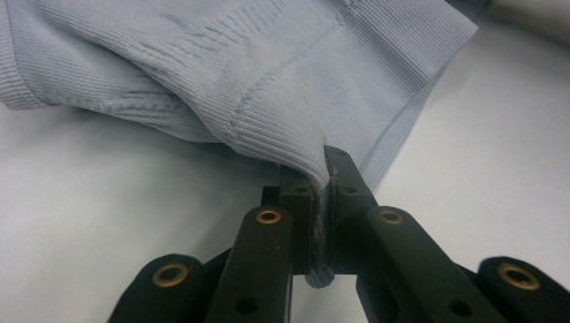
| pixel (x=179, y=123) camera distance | 11.5 cm |
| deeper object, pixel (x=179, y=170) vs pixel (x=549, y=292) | Pixel (x=179, y=170) |
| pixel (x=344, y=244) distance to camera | 8.1 cm |
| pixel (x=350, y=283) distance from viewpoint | 11.7 cm |
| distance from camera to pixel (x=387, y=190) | 13.7 cm |
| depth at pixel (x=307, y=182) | 8.9 cm |
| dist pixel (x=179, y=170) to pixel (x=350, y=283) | 8.8 cm |
